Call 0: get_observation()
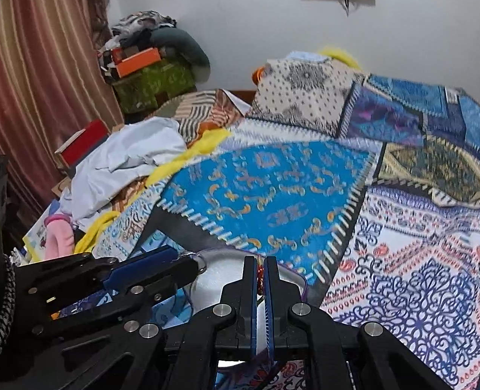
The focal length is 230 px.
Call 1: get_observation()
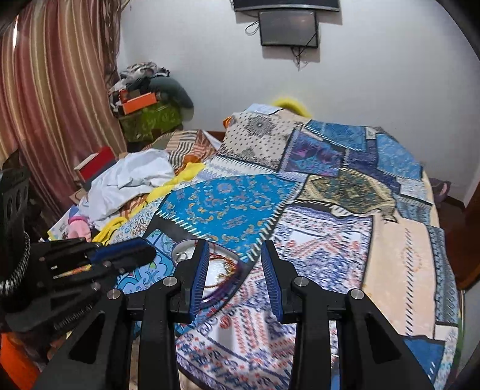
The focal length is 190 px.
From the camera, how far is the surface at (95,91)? Maybe 1.173 m.
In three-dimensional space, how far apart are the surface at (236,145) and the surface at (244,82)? They're about 1.009 m apart.
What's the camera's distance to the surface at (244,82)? Approximately 1.318 m.
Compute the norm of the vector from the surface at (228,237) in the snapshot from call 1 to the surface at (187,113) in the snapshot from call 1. It comes to 1.704 m.
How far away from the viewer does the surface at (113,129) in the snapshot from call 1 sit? Depth: 1.424 m.
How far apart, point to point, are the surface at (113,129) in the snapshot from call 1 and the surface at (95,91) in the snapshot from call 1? Looks like 0.445 m.
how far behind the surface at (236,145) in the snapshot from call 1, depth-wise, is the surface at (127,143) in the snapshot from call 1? It's 0.955 m farther away.
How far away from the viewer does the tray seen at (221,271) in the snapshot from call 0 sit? 0.184 m.
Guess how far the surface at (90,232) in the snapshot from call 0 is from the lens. The camera is 0.491 m from the surface at (90,232) in the snapshot from call 0.
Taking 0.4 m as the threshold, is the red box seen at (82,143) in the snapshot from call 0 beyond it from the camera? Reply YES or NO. YES.
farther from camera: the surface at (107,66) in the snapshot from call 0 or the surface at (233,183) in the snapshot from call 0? The surface at (107,66) in the snapshot from call 0 is the more distant one.
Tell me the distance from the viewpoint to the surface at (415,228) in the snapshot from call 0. It's roughly 0.189 m from the lens.
